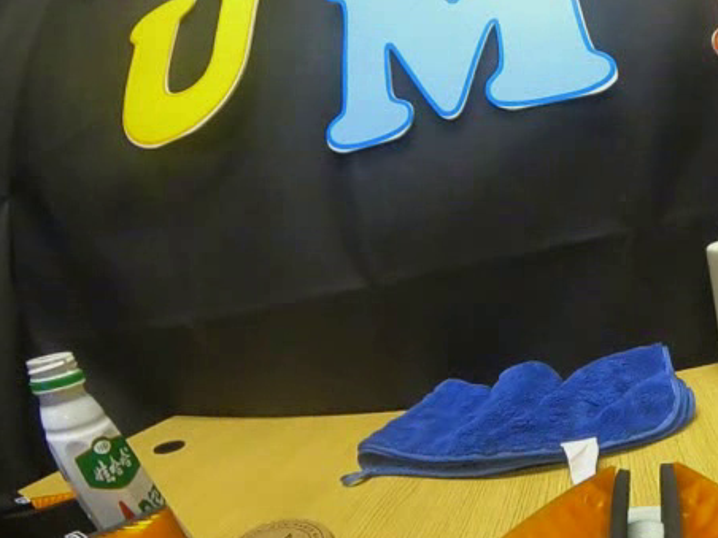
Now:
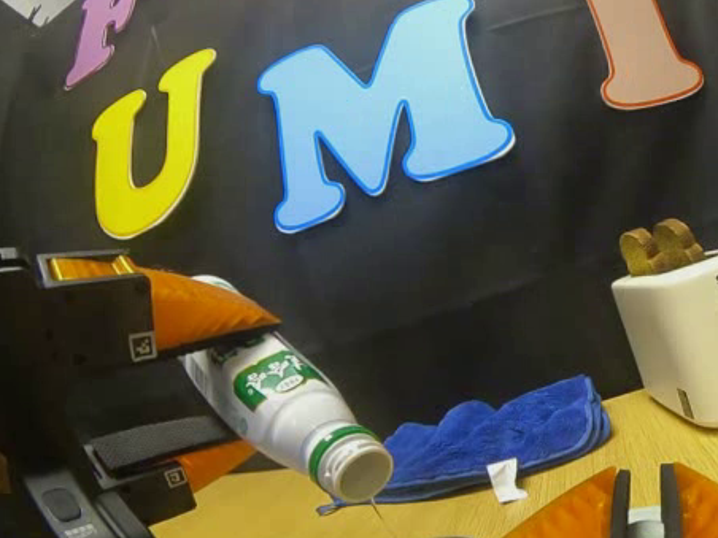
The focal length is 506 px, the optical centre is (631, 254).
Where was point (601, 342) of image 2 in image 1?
[686, 310]
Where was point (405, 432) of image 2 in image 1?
[448, 390]
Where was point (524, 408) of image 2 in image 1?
[599, 377]
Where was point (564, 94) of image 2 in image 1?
[672, 37]
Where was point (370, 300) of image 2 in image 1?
[427, 237]
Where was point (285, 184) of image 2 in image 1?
[344, 98]
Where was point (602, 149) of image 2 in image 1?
[705, 102]
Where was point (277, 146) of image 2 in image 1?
[340, 56]
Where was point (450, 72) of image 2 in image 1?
out of view
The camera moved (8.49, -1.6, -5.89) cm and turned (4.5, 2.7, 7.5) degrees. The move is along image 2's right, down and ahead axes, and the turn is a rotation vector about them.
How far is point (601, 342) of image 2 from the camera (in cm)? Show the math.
Same point in image 1: (686, 310)
Lens distortion: too large to triangulate
Depth by eye ~ 68.5 cm
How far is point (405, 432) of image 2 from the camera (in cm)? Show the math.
Same point in image 1: (448, 390)
Lens distortion: too large to triangulate
Depth by eye ~ 57.1 cm
